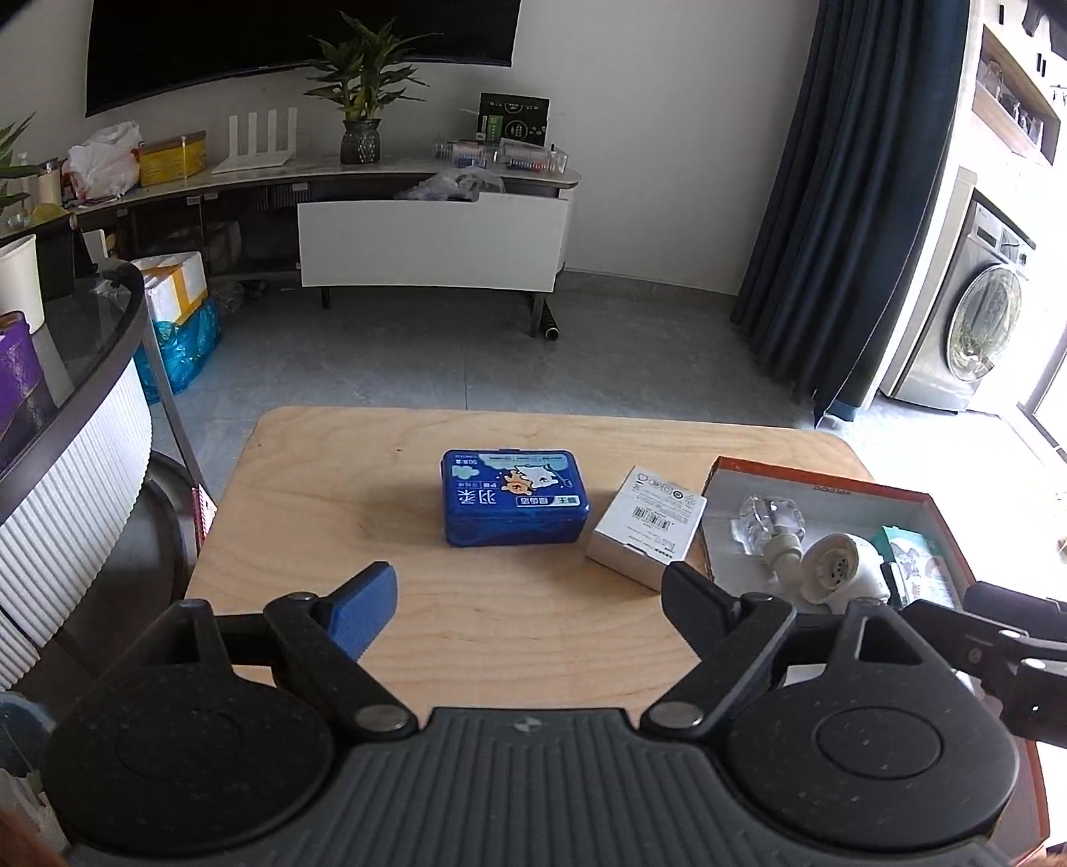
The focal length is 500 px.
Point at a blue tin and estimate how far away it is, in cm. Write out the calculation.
Pixel: (513, 497)
Opposite edges: (442, 498), (586, 493)
Span in the image = √((586 − 442)² + (498 − 493)²) = 144 px
Physical span ≈ 8.6 cm
Depth = focal length × physical span / span in the image = 500 × 8.6 / 144 = 29.9 cm
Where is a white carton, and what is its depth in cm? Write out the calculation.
Pixel: (647, 526)
Opposite edges: (607, 508), (690, 548)
Span in the image = √((690 − 607)² + (548 − 508)²) = 92 px
Physical span ≈ 5.7 cm
Depth = focal length × physical span / span in the image = 500 × 5.7 / 92 = 31.0 cm
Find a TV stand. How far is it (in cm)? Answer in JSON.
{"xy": [427, 221], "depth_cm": 95.3}
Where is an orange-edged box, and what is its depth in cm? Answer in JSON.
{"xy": [930, 506], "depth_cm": 32.5}
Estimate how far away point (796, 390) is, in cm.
124.6
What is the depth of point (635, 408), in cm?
112.3
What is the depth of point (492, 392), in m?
1.094
